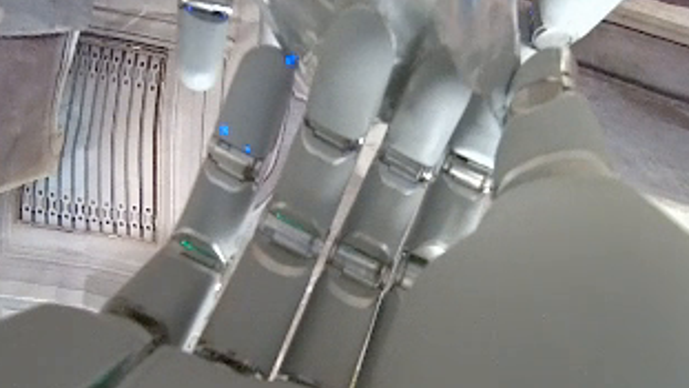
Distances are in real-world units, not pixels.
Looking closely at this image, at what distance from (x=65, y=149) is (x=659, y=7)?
0.599 meters

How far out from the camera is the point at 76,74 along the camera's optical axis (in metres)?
0.523

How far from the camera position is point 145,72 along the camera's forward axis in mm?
504

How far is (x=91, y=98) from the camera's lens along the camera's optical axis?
1.692ft

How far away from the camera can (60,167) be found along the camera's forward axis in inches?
20.45

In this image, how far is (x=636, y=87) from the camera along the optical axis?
477 mm

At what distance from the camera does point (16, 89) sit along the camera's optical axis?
20.99 inches

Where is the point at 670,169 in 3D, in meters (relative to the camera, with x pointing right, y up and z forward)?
(0.315, 0.020, 0.468)

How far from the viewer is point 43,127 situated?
1.732ft

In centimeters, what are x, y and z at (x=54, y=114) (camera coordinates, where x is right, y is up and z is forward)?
(-29.1, 7.0, 52.6)

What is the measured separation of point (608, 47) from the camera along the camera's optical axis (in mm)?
481

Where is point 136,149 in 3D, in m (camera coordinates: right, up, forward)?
(-0.206, 0.037, 0.512)

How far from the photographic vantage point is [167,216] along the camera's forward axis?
1.746 feet
